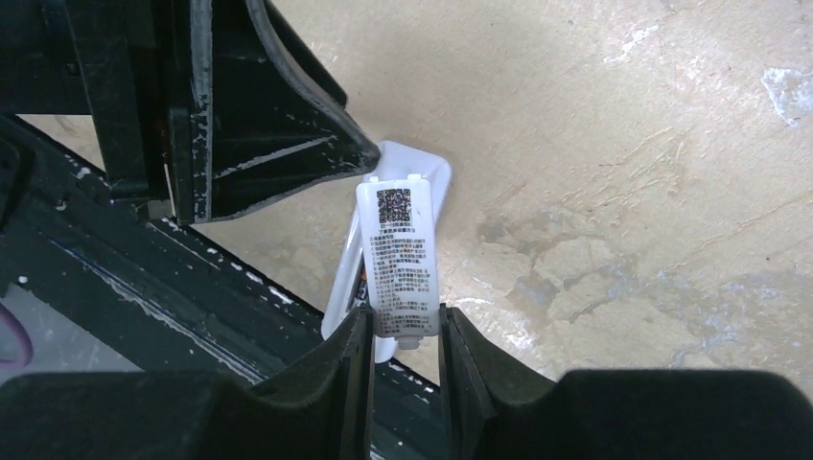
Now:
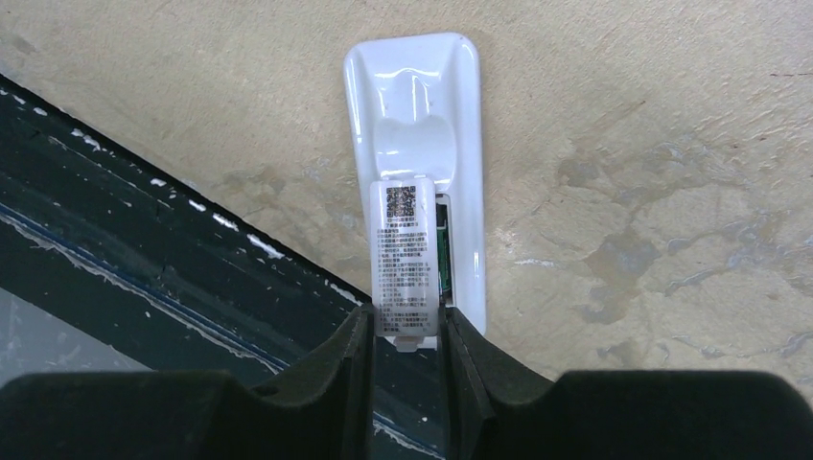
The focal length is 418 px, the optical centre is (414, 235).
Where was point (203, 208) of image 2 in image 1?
[240, 268]
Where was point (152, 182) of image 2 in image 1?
[208, 251]
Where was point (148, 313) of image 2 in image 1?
[191, 351]
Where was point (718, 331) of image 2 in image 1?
[617, 351]
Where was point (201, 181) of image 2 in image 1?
[240, 249]
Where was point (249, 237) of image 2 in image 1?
[270, 288]
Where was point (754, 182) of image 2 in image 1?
[609, 234]
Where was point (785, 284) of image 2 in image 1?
[654, 309]
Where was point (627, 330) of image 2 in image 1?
[548, 353]
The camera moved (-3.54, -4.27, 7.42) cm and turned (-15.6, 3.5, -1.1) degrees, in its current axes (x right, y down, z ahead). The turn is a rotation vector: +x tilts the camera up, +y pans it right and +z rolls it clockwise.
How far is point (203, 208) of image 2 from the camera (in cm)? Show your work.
In image 1: (240, 268)
Lens distortion: small
Corrected for the turn = (240, 268) rotated by (15.6, -3.5, 1.1) degrees = (206, 149)
Parallax in y = 149 - 208 = -59 px
Pixels from centre = 149 - 235 = -86 px
Depth = (focal length × move down - pixels from centre × move ahead) / parallax = (418 × (-4.27) - (-86) × 7.42) / (-59) = (-1784.86 - (-638.12)) / (-59) = -1146.74 / (-59) = 19.4 cm
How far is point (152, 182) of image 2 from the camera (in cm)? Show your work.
In image 1: (208, 251)
Lens distortion: small
Corrected for the turn = (208, 251) rotated by (15.6, -3.5, 1.1) degrees = (169, 129)
Parallax in y = 129 - 182 = -53 px
Pixels from centre = 129 - 235 = -106 px
Depth = (focal length × move down - pixels from centre × move ahead) / parallax = (418 × (-4.27) - (-106) × 7.42) / (-53) = (-1784.86 - (-786.52)) / (-53) = -998.34 / (-53) = 18.8 cm
